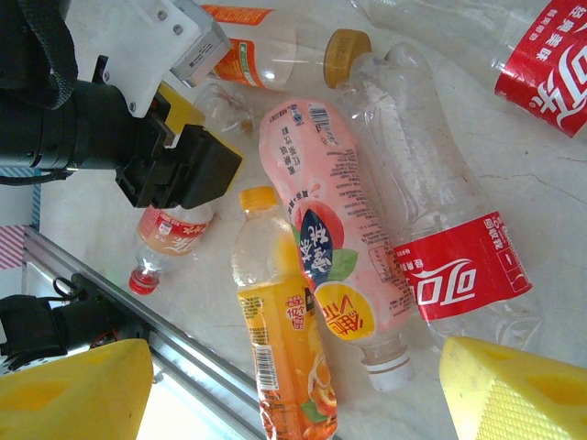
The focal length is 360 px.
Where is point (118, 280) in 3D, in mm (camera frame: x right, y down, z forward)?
(-239, 84, 502)

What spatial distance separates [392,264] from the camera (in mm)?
234

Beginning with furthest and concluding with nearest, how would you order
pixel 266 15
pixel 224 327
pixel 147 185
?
pixel 224 327 → pixel 266 15 → pixel 147 185

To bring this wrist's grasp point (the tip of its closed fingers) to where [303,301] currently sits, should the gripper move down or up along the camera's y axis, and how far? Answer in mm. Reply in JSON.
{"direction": "down", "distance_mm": 26}

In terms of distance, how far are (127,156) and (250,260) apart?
0.380 feet

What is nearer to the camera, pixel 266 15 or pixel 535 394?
pixel 535 394

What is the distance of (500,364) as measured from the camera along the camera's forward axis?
73 mm

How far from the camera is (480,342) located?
0.085m

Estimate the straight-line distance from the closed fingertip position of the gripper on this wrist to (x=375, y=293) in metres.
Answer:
0.137

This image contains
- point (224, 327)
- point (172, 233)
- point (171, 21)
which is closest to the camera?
point (171, 21)

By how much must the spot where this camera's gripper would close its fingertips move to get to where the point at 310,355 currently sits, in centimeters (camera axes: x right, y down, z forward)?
(1.5, 6.7, 18.1)

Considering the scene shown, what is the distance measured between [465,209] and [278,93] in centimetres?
19.5

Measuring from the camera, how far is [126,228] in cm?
48.1

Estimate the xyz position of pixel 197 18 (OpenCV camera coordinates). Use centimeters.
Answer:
(-5.5, -12.2, 21.5)

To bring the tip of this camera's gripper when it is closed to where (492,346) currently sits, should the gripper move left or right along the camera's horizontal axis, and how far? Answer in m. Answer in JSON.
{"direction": "right", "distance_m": 0.046}

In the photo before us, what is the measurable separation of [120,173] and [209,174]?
6.2 centimetres

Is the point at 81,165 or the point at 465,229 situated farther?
the point at 81,165

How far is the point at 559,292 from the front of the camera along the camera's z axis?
21.4 centimetres

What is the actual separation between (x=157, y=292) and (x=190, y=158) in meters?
0.260

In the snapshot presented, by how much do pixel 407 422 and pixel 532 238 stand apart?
0.164 meters

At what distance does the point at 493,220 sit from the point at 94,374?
7.88 inches

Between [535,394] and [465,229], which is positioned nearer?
[535,394]

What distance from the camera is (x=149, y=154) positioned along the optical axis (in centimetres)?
23.7

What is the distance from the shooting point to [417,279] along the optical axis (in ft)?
0.673

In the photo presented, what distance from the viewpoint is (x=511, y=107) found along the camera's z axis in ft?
0.726

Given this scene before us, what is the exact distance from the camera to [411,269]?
0.208 metres

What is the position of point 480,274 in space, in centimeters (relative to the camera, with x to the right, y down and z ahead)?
(10.2, 2.8, 19.1)
